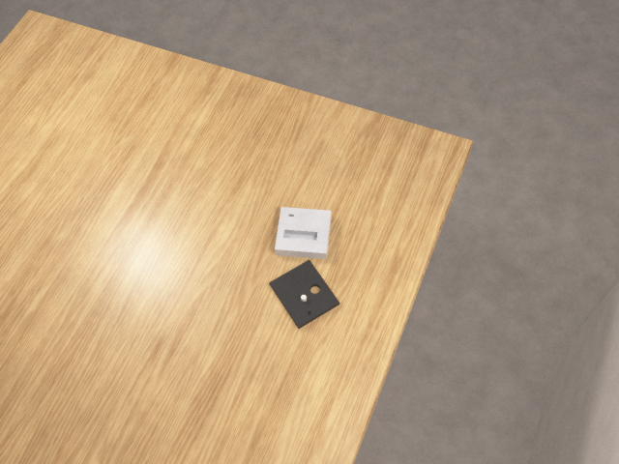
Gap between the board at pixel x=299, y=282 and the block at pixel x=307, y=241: 0.6 cm
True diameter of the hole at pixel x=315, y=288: 1.6 cm
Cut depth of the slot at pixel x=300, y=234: 1.2 cm
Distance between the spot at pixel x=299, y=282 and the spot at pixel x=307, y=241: 6.8 cm
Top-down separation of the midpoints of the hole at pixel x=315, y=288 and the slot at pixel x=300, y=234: 9.1 cm
